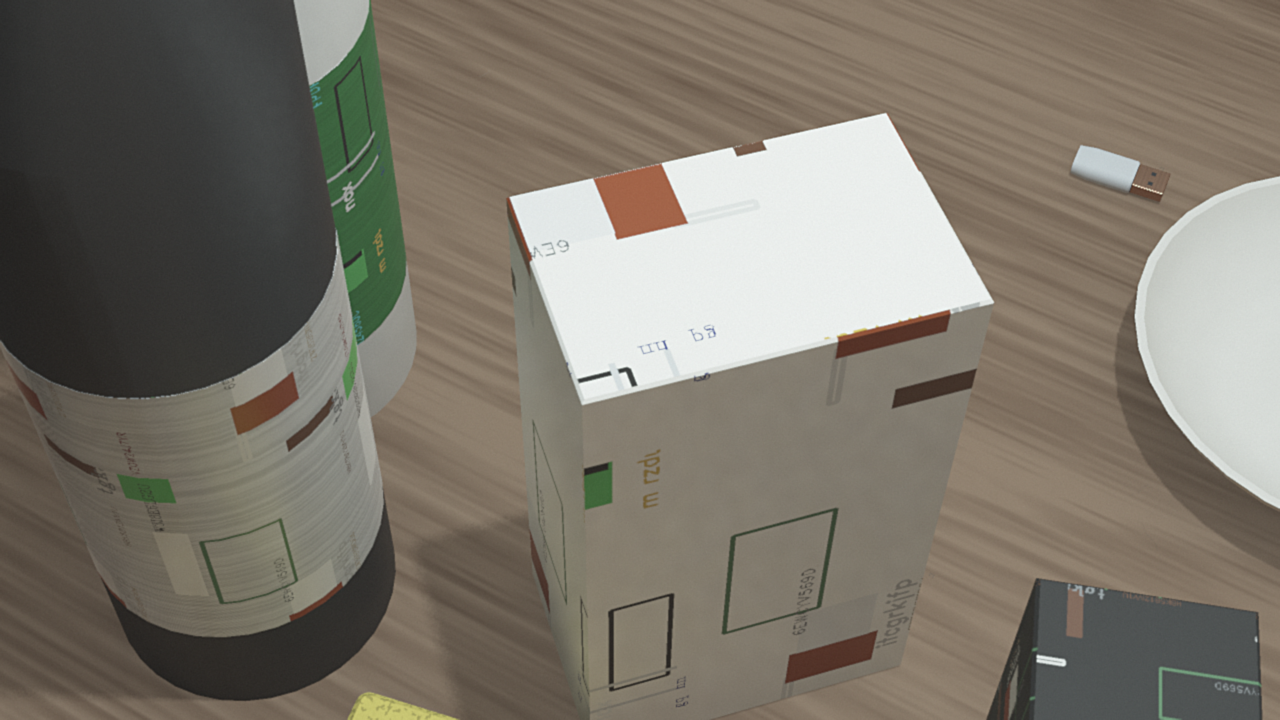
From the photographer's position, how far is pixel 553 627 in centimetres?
56.1

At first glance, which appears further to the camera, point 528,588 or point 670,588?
point 528,588

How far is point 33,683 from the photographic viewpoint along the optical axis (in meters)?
0.56

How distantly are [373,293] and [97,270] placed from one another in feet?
0.61

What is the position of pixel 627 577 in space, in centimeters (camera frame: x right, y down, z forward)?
(-0.3, 5.6, 47.0)

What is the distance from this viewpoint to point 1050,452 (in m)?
0.61

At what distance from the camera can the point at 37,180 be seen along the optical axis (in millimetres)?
372

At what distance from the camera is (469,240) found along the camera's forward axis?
66.9 centimetres

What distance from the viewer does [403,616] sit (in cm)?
57.3

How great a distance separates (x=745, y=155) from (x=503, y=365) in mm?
204

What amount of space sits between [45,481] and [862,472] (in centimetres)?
28.9

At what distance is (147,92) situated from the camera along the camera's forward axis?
0.37m

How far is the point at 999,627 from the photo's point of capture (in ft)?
1.88

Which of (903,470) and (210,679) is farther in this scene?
(210,679)

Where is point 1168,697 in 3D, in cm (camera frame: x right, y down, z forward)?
(10.4, 6.6, 35.7)

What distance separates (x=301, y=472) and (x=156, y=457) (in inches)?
1.68

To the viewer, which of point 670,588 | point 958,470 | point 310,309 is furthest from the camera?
point 958,470
